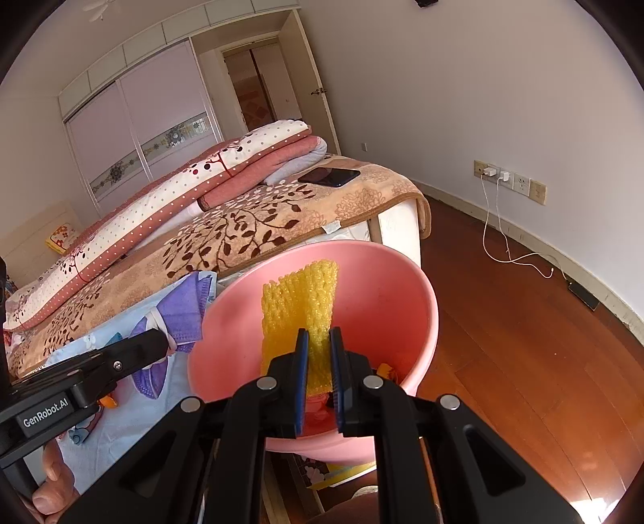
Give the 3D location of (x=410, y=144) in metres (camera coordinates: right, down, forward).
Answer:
(0.592, -0.847, 1.388)

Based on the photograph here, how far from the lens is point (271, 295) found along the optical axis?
15.2 centimetres

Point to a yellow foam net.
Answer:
(300,298)

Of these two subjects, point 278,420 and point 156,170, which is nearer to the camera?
point 278,420

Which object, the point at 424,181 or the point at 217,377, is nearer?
the point at 217,377

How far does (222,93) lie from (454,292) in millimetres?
3019

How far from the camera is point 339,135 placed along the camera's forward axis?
2306mm

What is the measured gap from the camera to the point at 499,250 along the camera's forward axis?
2.880 ft

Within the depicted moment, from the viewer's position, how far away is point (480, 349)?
1.954 ft

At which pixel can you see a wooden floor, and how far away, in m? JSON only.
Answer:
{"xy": [523, 343], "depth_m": 0.545}

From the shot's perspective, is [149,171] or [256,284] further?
[149,171]

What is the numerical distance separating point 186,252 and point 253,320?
272mm

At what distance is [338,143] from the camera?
7.844ft

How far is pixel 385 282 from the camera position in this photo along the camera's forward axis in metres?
0.25

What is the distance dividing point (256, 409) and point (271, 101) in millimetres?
3701

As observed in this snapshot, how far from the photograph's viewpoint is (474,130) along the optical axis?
0.86m

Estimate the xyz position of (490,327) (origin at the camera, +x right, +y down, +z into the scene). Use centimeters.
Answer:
(53.9, 17.0, 63.7)

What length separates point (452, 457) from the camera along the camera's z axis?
0.151 ft

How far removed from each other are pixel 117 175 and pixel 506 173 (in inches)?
128.60
